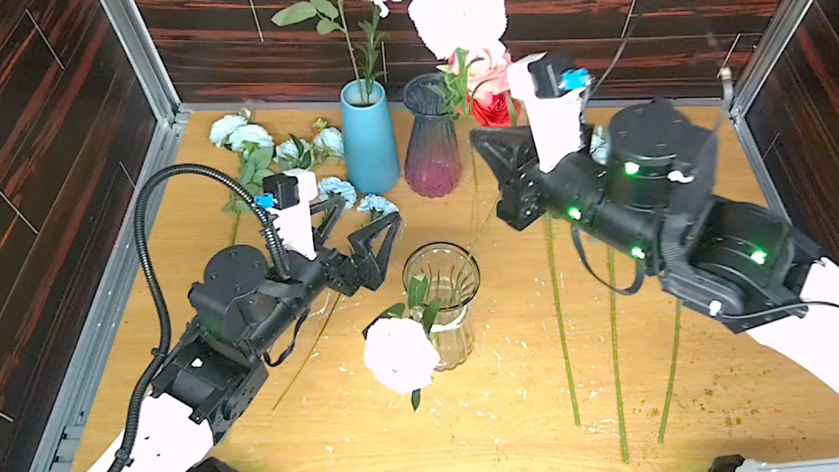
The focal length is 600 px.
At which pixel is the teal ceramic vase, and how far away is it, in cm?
(371, 155), 100.4 cm
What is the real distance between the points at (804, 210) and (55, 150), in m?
1.24
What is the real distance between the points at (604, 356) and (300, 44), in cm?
76.2
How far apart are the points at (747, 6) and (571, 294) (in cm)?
61.4
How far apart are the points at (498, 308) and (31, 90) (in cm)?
76.1
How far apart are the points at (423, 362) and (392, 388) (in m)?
0.03
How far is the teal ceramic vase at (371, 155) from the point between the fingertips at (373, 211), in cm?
30.3
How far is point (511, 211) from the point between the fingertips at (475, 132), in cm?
10.4
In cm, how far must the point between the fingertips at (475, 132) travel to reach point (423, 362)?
22.0
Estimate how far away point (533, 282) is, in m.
0.97
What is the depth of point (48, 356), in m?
0.88
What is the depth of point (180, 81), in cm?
120.9
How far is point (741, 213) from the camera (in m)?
0.43
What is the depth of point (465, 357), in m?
0.88
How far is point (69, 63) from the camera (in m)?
0.93
